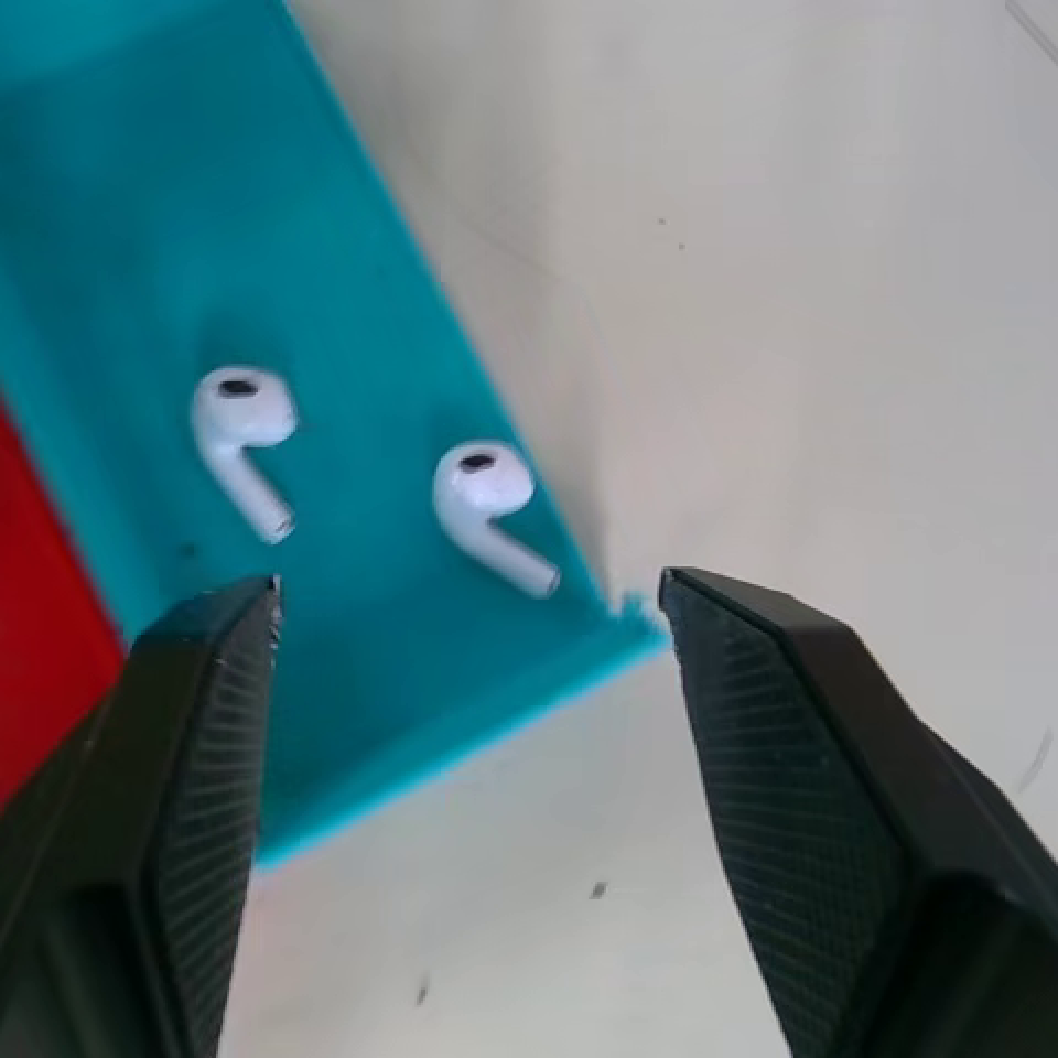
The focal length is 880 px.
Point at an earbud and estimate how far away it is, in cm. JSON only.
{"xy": [481, 483], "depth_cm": 16.3}
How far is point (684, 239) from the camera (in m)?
0.19
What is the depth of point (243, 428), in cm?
15.9
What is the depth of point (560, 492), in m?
0.18
